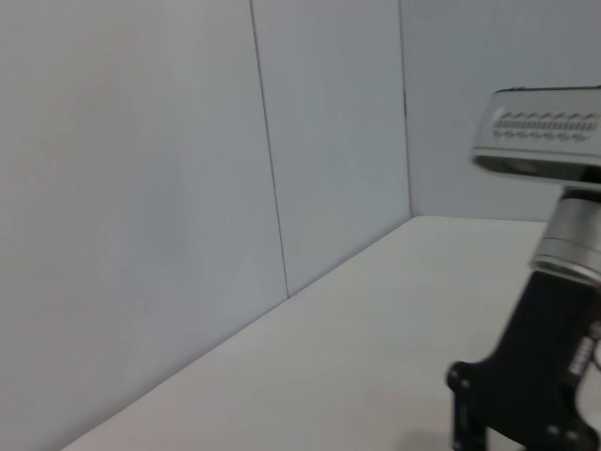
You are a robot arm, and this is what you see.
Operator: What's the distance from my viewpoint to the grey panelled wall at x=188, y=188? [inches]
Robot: It's 23.3 in away.
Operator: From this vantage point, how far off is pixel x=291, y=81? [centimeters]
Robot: Estimated at 71.8 cm.
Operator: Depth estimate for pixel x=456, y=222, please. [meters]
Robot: About 0.987 m from the camera.
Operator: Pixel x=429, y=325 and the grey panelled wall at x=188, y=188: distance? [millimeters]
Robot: ~302 mm
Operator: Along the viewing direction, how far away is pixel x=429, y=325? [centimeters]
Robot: Estimated at 63.5 cm.
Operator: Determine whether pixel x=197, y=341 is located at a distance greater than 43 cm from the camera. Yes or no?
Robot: Yes.
